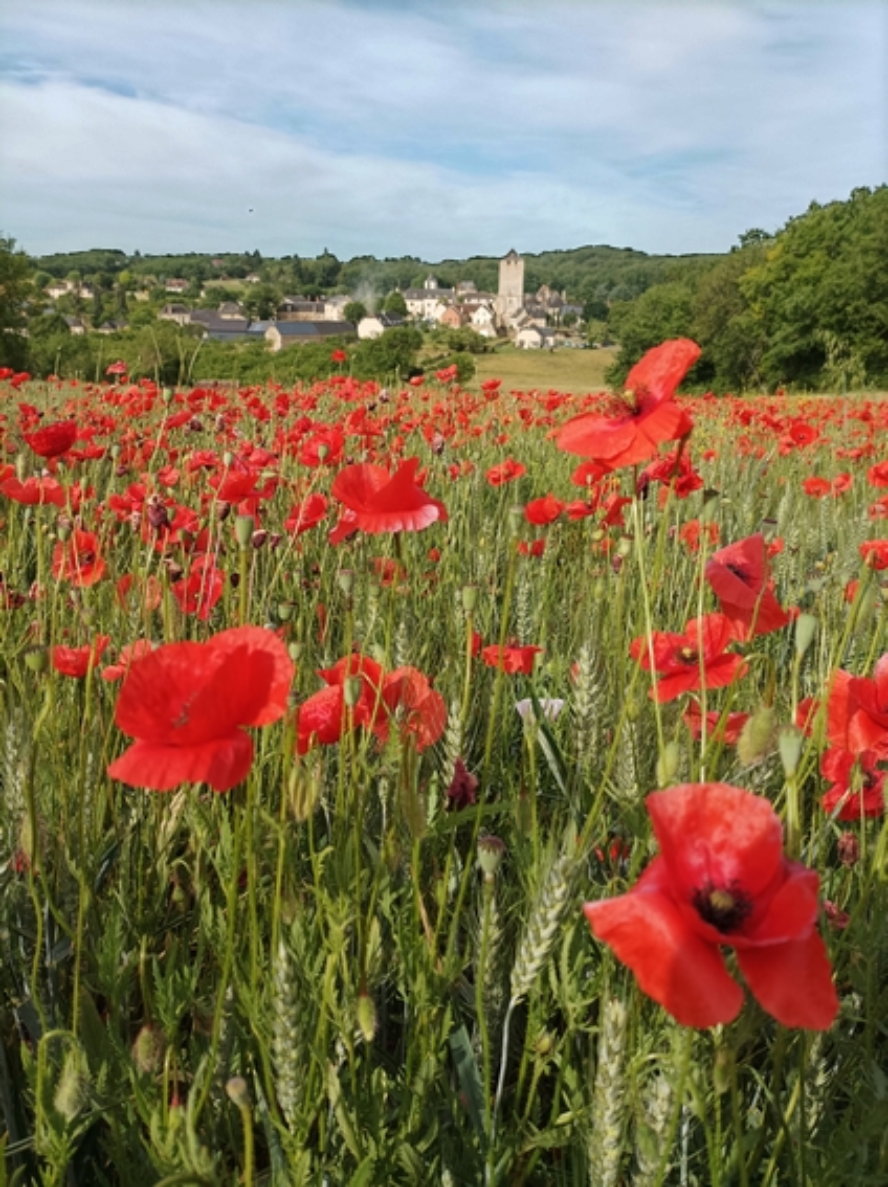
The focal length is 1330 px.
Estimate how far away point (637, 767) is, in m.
0.36
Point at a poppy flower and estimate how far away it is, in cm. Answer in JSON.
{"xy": [721, 913], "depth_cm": 35.5}
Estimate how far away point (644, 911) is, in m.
0.35
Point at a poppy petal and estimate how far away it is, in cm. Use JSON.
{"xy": [667, 953], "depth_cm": 35.3}
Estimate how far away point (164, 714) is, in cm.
35.7
